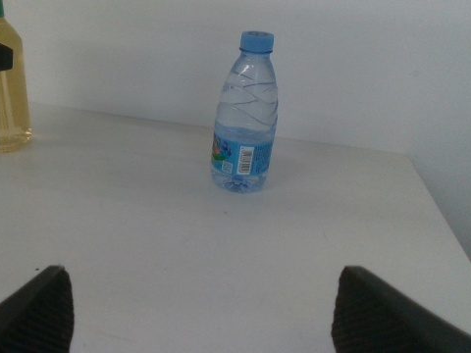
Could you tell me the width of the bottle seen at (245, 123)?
Approx. 0.062m.
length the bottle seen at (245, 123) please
Approx. 0.169m.
